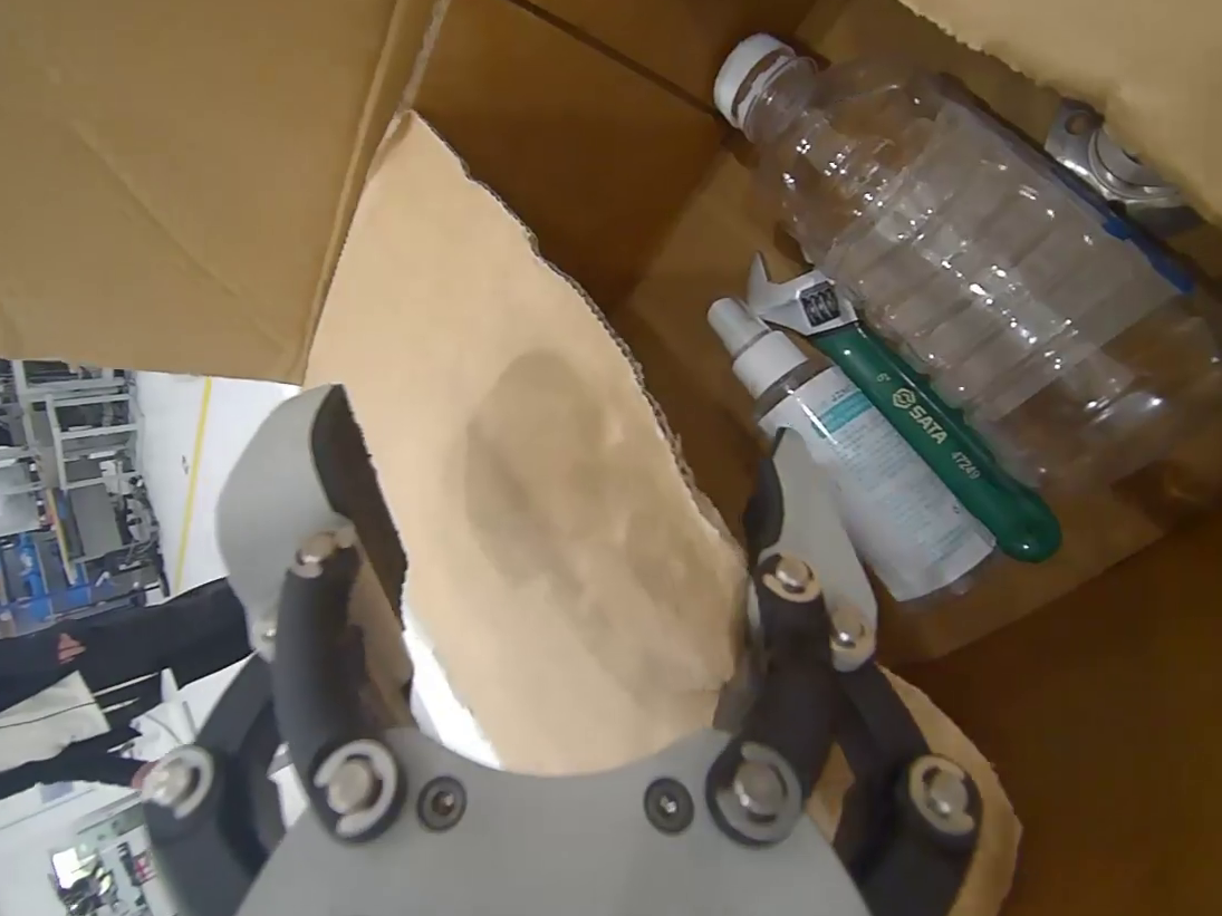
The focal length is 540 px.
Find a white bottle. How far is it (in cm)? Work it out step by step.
Location: (904, 519)
Endpoints: (709, 310), (964, 590)
Size in pixels = √((964 − 709)² + (590 − 310)²) = 379 px
Real size ≈ 13.7 cm
Distance from the camera = focal length × real size / size in pixels = 540 × 13.7 / 379 = 19.5 cm
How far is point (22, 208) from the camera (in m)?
0.129
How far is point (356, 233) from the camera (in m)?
0.161
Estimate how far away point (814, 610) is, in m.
0.078
